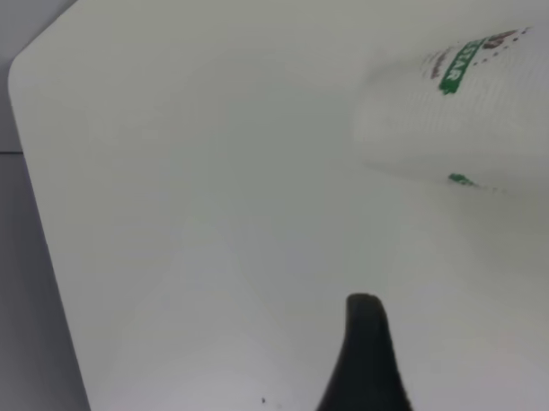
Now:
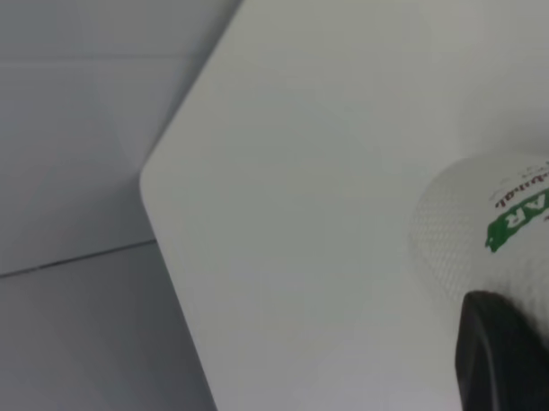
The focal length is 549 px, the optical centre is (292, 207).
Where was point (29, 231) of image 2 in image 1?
out of view
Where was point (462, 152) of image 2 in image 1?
[340, 61]
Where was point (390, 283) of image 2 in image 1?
[267, 166]
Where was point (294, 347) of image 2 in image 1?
[164, 232]
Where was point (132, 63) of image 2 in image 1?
out of view
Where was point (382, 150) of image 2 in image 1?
[277, 58]
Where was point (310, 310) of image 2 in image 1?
[187, 197]
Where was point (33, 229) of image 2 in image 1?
out of view
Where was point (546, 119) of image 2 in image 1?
[401, 40]
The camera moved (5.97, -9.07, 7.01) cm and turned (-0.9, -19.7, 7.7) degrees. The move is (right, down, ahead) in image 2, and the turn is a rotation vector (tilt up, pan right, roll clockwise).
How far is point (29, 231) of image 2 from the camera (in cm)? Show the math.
In image 1: out of view, so can't triangulate
Depth ≈ 61.1 cm
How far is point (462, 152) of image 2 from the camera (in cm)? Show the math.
In image 1: (340, 61)
Lens distortion: small
Without the rotation = (340, 61) rotated by (0.9, 19.7, -7.7) degrees = (521, 19)
Parallax in y = 19 − 152 = -133 px
Pixels from centre = 19 − 207 = -188 px
Depth = (focal length × move down − pixels from centre × move ahead) / parallax = (549 × (-9.07) − (-188) × 7.01) / (-133) = (-4979.43 − (-1317.88)) / (-133) = -3661.55 / (-133) = 27.5 cm
